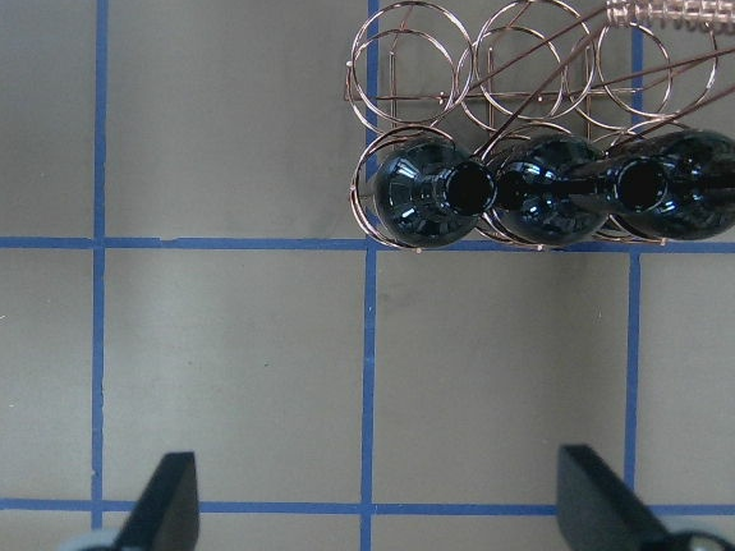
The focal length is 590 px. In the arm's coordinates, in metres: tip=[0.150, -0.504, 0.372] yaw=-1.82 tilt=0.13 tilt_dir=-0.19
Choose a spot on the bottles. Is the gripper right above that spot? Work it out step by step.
Bottles: pixel (421, 192)
Spot straight below the gripper: (348, 323)
Error right in the image ≈ 0.041 m
Error up in the image ≈ 0.095 m
Image right, in the arm's axes = (cos(yaw), sin(yaw)) = (cos(-1.82), sin(-1.82)) = (-0.247, -0.969)
Image up, in the arm's axes = (-sin(yaw), cos(yaw)) = (0.969, -0.247)
Move = error right × image right + error up × image up = 0.041 × (-0.247, -0.969) + 0.095 × (0.969, -0.247) = (0.082, -0.063) m
Goal = tip + move = (0.150, -0.504) + (0.082, -0.063) = (0.232, -0.567) m
Distance to move = √(0.082² + (-0.063)²) = 0.103 m
Lined up (within 0.02 m)? 0.103 ≥ 0.02, so no
